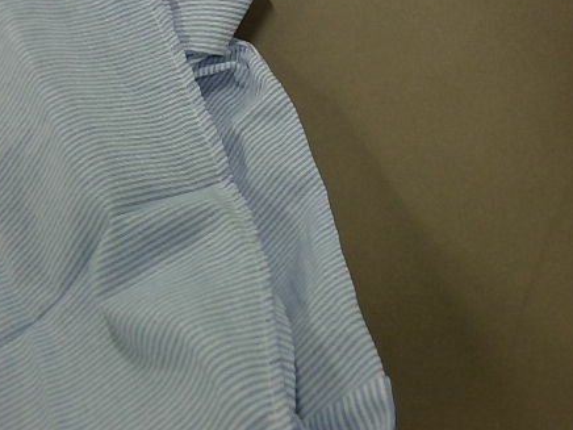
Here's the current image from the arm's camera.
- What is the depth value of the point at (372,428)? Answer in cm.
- Looks like 18.8 centimetres.
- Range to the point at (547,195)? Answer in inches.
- It's about 9.8 inches away.
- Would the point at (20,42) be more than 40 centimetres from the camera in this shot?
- no
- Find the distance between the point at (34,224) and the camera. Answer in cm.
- Roughly 25.7 centimetres from the viewpoint.
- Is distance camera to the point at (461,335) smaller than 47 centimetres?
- yes
